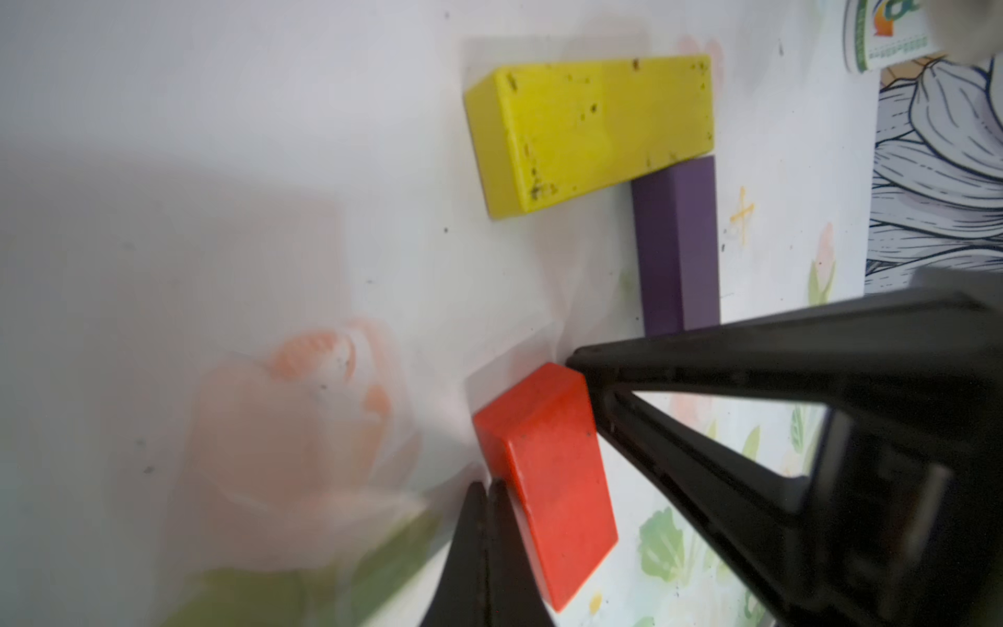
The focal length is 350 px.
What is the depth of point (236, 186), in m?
0.062
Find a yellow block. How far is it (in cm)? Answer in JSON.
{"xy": [572, 127], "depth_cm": 8.4}
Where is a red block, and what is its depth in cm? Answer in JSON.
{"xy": [538, 436], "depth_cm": 9.0}
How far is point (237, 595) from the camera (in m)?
0.070
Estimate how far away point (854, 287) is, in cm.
30.9
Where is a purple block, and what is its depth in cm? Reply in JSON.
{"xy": [674, 192], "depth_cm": 11.0}
